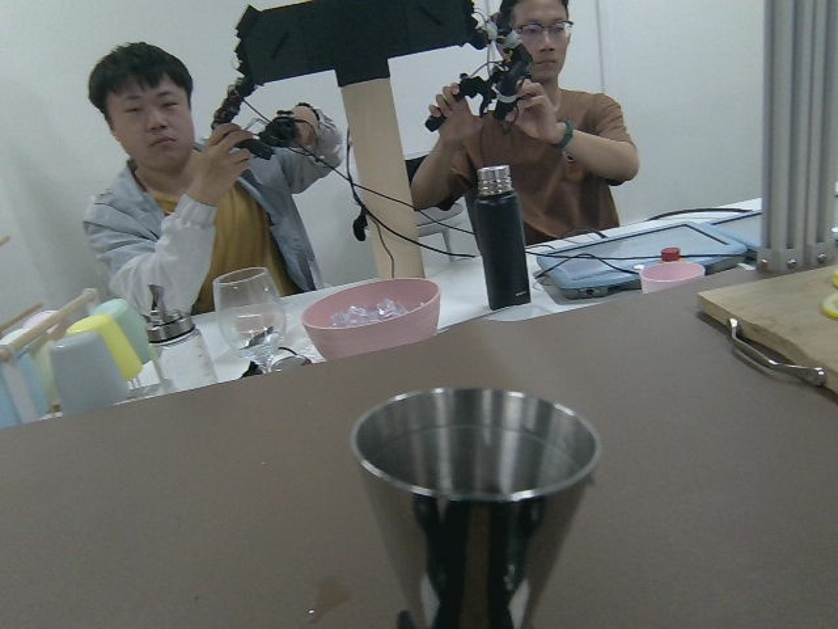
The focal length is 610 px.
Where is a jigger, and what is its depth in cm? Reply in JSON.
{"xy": [469, 523], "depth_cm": 17.2}
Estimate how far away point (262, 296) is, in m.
0.69
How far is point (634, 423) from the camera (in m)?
0.43
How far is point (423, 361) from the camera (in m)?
0.60
